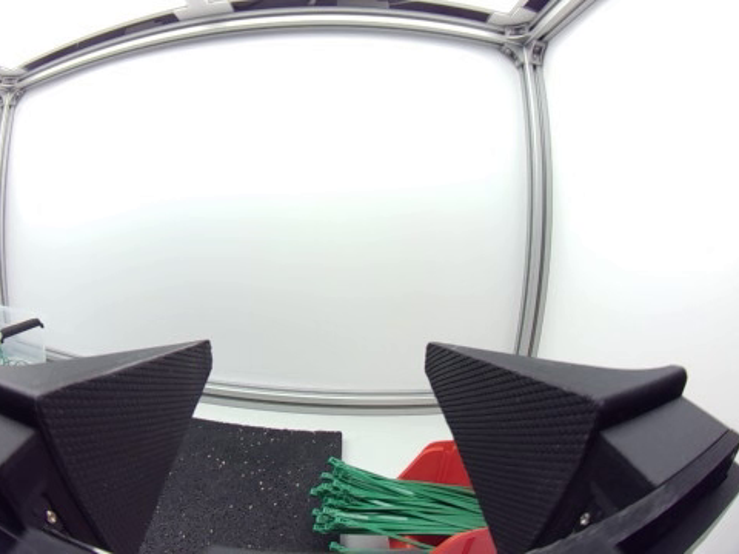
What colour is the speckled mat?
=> The mat is black with light specks.
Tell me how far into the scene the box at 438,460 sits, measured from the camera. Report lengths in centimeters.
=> roughly 35.3cm
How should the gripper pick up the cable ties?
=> Grip the bundle gently around its middle.
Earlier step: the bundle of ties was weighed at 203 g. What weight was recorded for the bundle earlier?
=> The bundle was recorded at 203 g.
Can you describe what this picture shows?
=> A black two-fingered gripper is open inside a white-walled enclosure with a metal frame, above a dark speckled mat and a red container holding green cable ties.
